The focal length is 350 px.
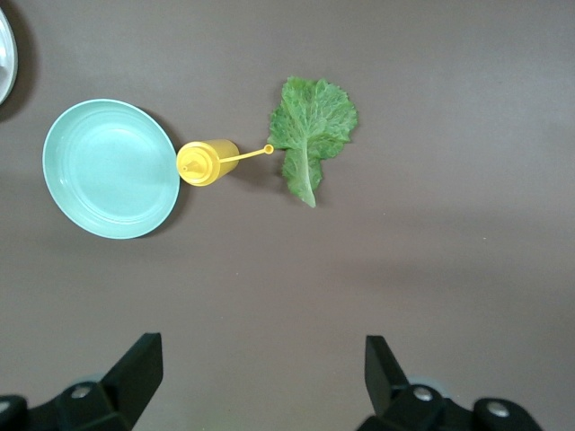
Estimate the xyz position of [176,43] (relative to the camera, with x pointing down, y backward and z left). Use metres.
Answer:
(-0.236, -0.470, 0.154)

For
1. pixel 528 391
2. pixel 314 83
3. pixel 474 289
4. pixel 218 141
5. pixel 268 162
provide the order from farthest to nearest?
pixel 528 391 → pixel 474 289 → pixel 268 162 → pixel 314 83 → pixel 218 141

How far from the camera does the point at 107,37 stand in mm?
471

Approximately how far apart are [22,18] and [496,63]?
64.2 centimetres

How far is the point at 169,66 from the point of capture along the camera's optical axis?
1.567 ft

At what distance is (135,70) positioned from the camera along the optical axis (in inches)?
18.92

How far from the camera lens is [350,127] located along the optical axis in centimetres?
47.5

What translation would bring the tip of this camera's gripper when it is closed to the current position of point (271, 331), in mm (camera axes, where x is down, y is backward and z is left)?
(129, -407, 19)

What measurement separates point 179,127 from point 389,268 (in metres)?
0.378

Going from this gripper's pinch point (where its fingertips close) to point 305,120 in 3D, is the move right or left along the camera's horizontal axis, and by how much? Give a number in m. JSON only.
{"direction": "right", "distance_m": 0.033}

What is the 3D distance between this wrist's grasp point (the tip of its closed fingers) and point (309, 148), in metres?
0.353

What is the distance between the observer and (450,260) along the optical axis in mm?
529

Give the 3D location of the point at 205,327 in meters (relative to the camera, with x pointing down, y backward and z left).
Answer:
(0.183, -0.574, 0.140)

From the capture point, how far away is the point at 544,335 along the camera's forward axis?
1.814 ft

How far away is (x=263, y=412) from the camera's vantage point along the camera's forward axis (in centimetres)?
61.1

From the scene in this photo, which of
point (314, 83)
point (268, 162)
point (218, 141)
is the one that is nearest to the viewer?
point (218, 141)

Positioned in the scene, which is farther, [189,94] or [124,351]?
[124,351]

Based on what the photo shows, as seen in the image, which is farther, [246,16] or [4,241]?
[4,241]

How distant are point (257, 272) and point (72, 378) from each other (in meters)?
0.394

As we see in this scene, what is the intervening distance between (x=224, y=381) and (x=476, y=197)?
506 millimetres

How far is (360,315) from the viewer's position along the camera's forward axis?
1.827ft

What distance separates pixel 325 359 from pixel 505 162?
0.410 meters

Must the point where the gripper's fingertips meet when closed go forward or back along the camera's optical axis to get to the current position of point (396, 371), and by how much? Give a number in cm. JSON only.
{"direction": "back", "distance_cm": 4.6}

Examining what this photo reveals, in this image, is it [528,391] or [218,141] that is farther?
[528,391]

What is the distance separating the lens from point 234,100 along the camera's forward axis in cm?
48.5

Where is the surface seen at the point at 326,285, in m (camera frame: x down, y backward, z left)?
(0.109, -0.547, -0.058)

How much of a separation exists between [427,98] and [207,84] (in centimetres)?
30.3
